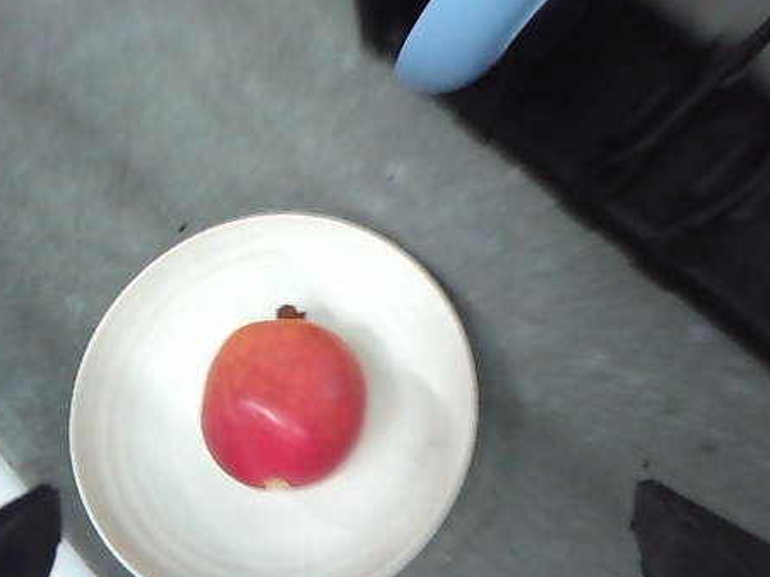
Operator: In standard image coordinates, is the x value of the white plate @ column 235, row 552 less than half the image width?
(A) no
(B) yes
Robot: B
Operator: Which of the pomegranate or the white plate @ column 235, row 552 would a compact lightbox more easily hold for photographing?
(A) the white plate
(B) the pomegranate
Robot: B
